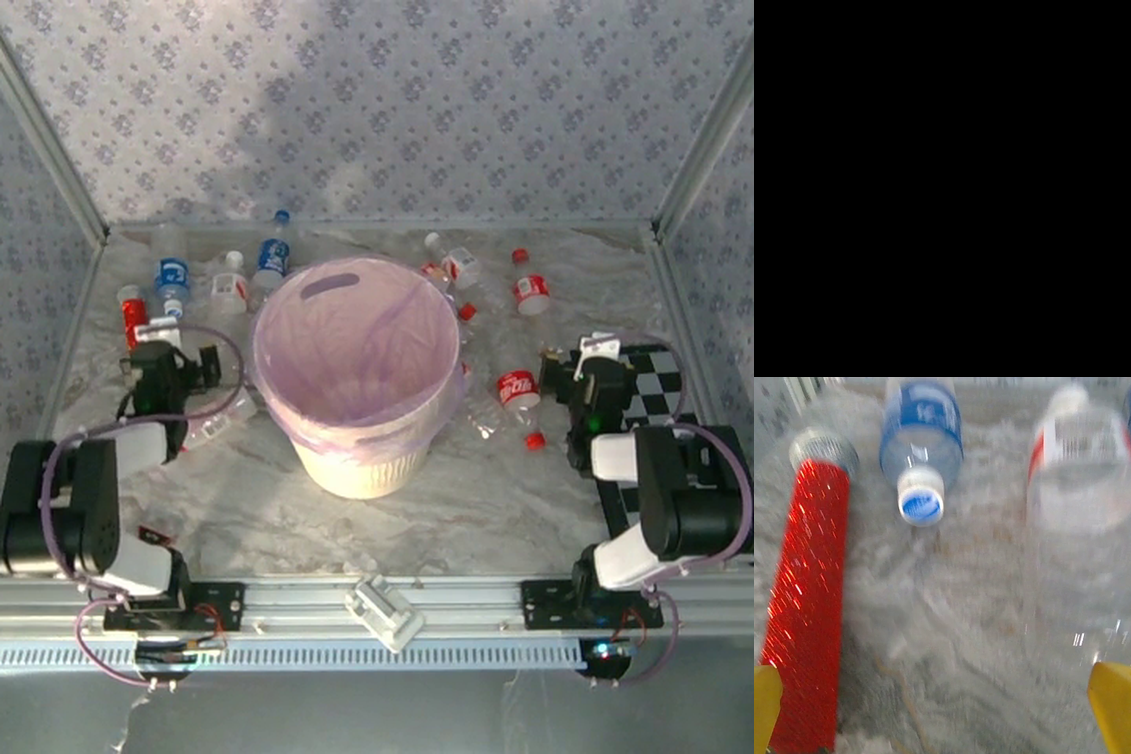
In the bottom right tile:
camera image wise should i go up or down to be aiming at the blue-labelled bottle at pixel (920, 447)
up
how much do we shift the wrist sideways to center the fingers on the red glittery cylinder at pixel (810, 612)
In centimeters, please. Just the number. Positive means right.
-6.5
what is distance of the blue-labelled bottle at pixel (920, 447) to the camera
In centimeters, please. Just the number.
20.7
How far does the red glittery cylinder at pixel (810, 612) lie from the point of view of this shot (centimeters)? Just the number.
16.4
